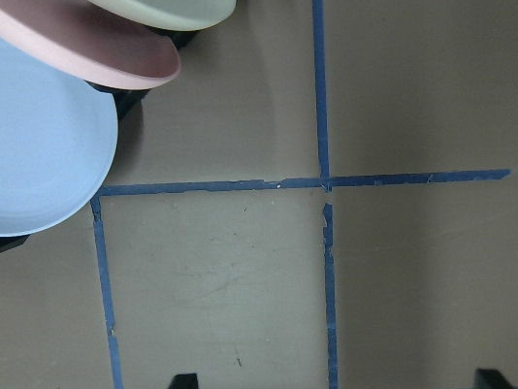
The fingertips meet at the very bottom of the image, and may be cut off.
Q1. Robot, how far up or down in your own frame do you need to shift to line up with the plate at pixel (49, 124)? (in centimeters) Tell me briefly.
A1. Just 12 cm up.

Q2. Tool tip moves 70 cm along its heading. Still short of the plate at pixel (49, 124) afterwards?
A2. nope

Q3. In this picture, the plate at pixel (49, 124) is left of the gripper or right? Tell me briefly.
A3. From what I can see, left.

